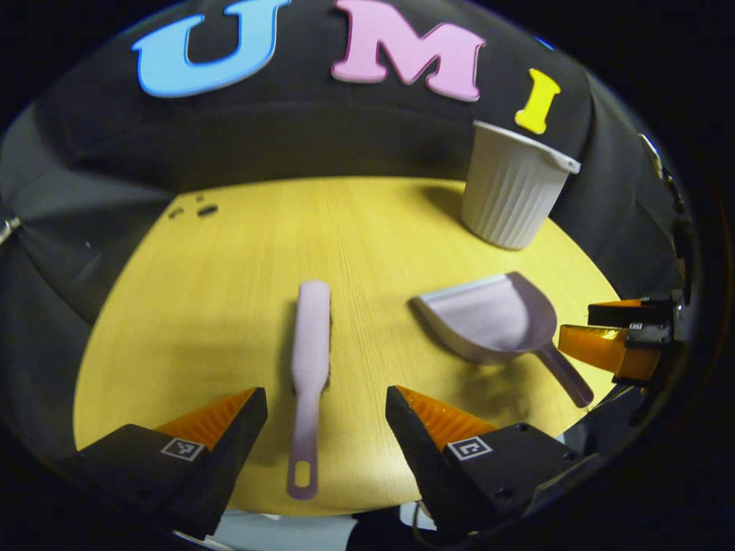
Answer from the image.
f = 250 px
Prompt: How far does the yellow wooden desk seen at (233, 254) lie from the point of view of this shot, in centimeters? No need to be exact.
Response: The camera is 37 centimeters from the yellow wooden desk seen at (233, 254).

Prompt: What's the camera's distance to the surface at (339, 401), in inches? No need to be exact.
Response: 9 inches, roughly.

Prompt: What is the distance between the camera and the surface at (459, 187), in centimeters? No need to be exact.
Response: I'd say 72 centimeters.

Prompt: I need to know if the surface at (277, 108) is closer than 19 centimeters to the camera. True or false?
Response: False

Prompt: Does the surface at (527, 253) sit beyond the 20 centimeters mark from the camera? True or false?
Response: True

